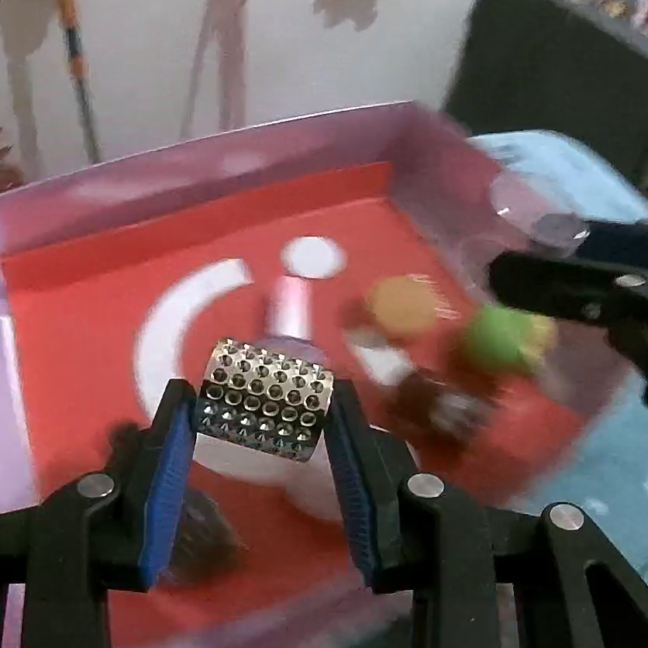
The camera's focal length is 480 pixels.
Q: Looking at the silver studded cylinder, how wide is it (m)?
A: 0.030m
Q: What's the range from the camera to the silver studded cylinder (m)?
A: 0.108m
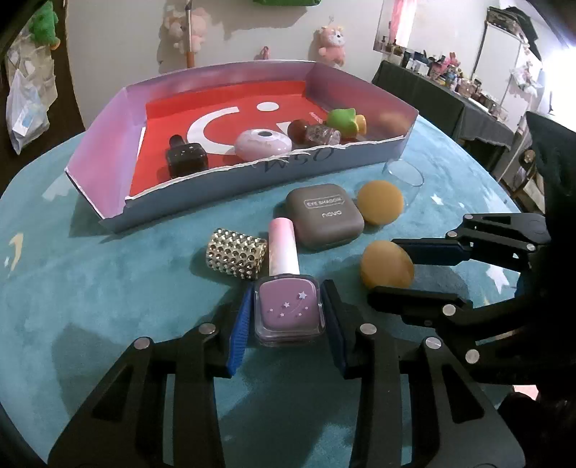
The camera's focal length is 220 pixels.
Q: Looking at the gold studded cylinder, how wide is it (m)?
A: 0.032m
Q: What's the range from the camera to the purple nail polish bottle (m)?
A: 0.102m
